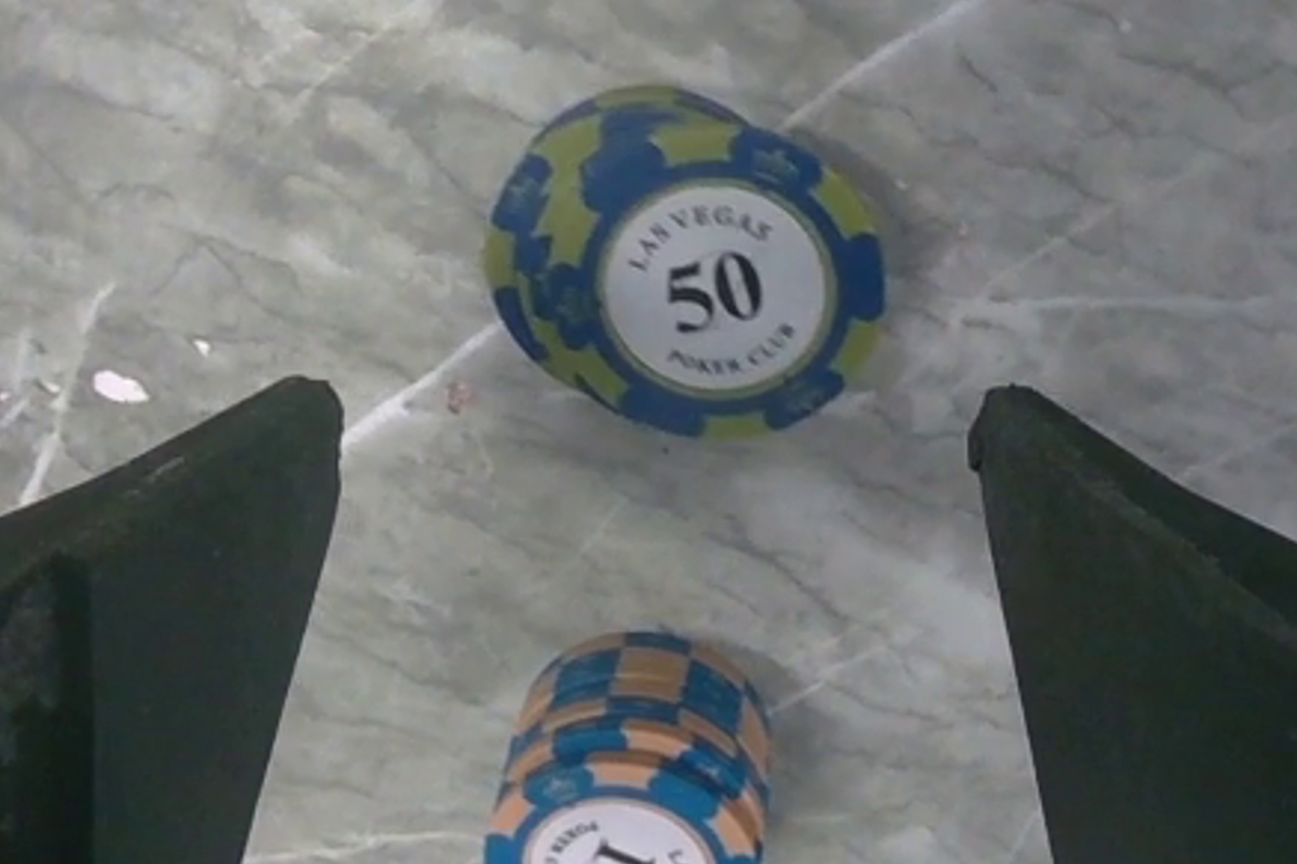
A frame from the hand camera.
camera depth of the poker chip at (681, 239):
0.150 m
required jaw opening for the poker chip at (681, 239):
0.048 m
